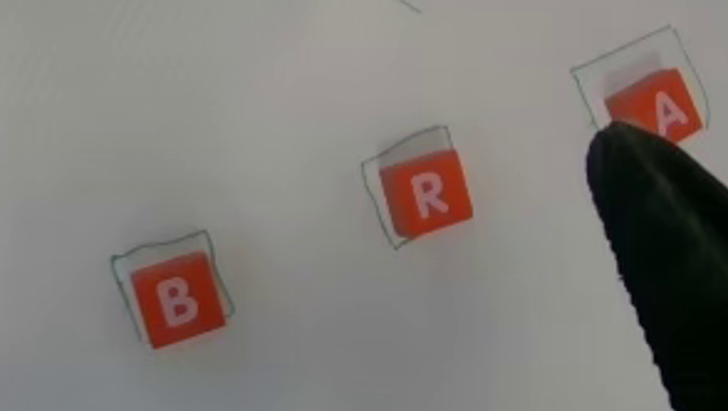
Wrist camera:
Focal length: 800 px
Of the surface at (481, 33) and the surface at (174, 23), the one sitting further away is the surface at (481, 33).
For the surface at (469, 409) versus the surface at (3, 333), the deeper object is the surface at (469, 409).
The surface at (48, 85) has a depth from the camera of 290 mm.
